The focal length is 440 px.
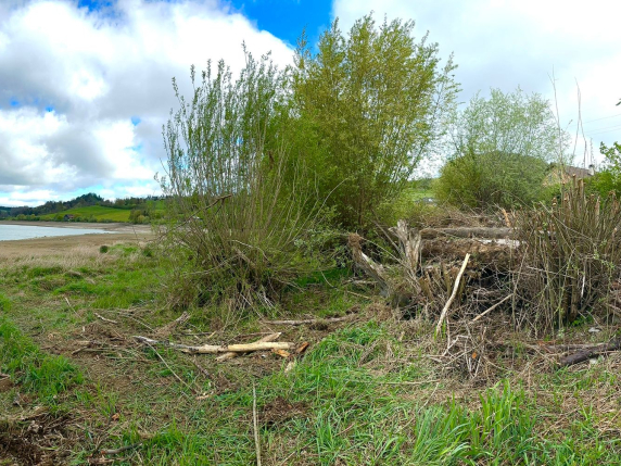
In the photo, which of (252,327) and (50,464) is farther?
(252,327)

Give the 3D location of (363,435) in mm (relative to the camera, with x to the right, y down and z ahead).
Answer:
(379, 1447, 3174)

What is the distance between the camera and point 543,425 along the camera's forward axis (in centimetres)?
311

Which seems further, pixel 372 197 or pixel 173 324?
pixel 372 197

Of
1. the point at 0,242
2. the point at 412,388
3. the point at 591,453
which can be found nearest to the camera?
the point at 591,453

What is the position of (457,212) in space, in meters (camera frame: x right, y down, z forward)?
(3.12, -0.44, 9.32)

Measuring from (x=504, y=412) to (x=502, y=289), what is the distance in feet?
9.16

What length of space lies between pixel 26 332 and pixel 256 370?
3.56m

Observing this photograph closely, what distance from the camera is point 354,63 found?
993 centimetres

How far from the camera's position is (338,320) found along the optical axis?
5.94m

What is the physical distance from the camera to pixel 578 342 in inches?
177

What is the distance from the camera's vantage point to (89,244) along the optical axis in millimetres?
21747

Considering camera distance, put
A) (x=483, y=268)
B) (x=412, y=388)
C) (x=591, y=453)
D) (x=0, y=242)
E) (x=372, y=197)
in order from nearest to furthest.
(x=591, y=453)
(x=412, y=388)
(x=483, y=268)
(x=372, y=197)
(x=0, y=242)

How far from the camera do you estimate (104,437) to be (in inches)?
135

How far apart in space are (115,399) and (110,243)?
1866 centimetres

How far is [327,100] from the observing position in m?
9.96

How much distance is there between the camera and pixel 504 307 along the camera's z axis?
17.5ft

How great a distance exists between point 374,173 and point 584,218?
533cm

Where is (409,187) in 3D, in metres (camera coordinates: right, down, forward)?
(2.36, -1.08, 10.48)

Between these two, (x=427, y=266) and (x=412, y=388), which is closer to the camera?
(x=412, y=388)

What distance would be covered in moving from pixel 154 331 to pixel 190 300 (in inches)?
42.8

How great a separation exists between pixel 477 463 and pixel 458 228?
5.49m

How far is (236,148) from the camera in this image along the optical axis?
693 centimetres
